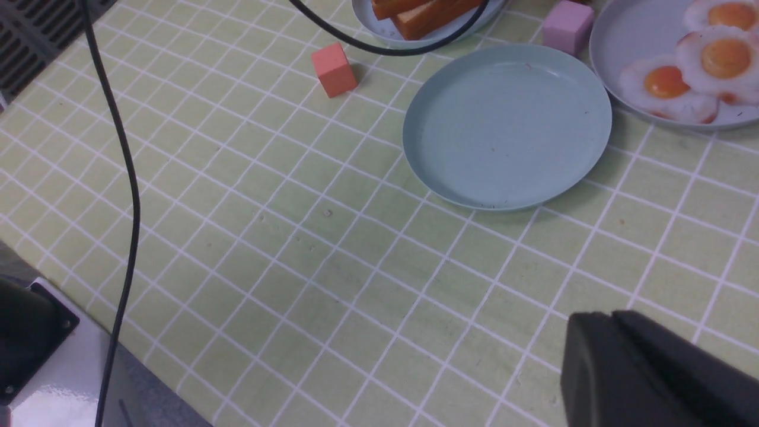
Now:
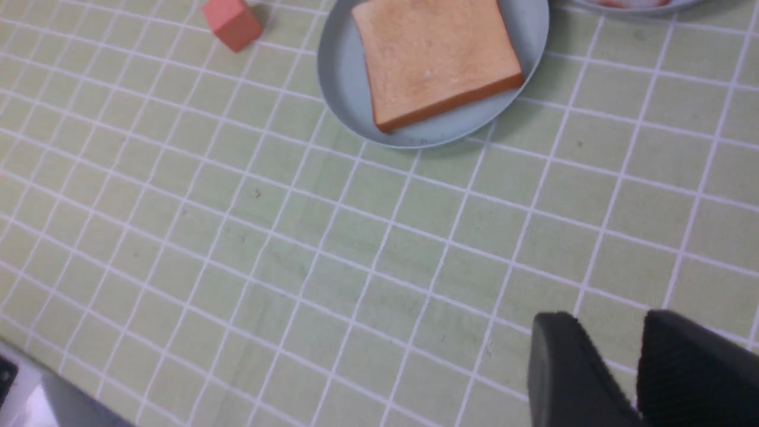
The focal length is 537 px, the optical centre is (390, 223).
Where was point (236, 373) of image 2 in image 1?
[280, 363]
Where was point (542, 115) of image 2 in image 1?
[592, 193]
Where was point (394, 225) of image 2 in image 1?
[447, 260]
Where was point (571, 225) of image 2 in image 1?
[607, 286]
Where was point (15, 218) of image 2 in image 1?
[102, 195]
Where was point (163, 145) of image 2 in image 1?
[252, 160]
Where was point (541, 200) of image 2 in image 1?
[583, 261]
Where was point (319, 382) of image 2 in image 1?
[357, 381]
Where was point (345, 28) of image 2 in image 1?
[432, 94]
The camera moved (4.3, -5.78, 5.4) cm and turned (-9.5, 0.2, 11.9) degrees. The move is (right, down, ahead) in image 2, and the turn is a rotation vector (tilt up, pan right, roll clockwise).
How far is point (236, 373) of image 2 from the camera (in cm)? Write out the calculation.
Match in image 1: (280, 363)
Lens distortion: small
Corrected for the turn = (280, 363) rotated by (9.5, -0.2, -11.9) degrees = (303, 291)
Parallax in y = 291 − 373 = -82 px
Pixels from centre = 291 − 223 = 68 px
Depth = (focal length × move down − pixels from centre × move ahead) / parallax = (537 × (-5.78) − 68 × 5.4) / (-82) = (-3103.86 − 367.2) / (-82) = -3471.06 / (-82) = 42.3 cm
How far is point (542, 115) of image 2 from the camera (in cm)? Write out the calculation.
Match in image 1: (592, 193)
Lens distortion: small
Corrected for the turn = (592, 193) rotated by (9.5, -0.2, -11.9) degrees = (576, 60)
Parallax in y = 60 − 115 = -55 px
Pixels from centre = 60 − 223 = -163 px
Depth = (focal length × move down − pixels from centre × move ahead) / parallax = (537 × (-5.78) − (-163) × 5.4) / (-55) = (-3103.86 − (-880.2)) / (-55) = -2223.66 / (-55) = 40.4 cm
